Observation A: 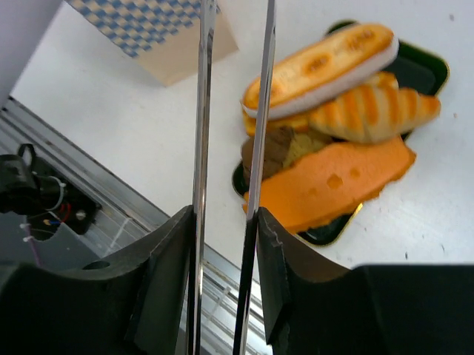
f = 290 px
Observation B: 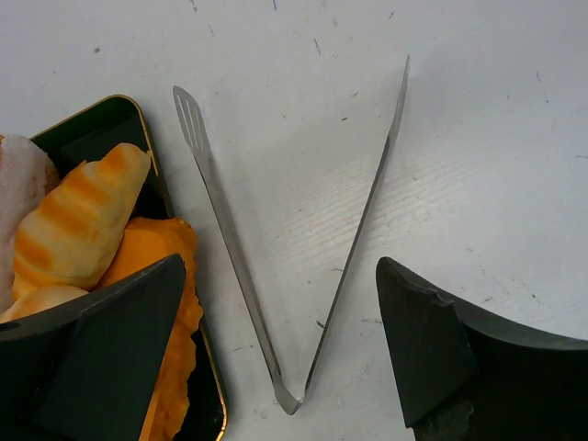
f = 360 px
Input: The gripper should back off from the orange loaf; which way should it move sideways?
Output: right
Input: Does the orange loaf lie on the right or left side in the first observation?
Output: right
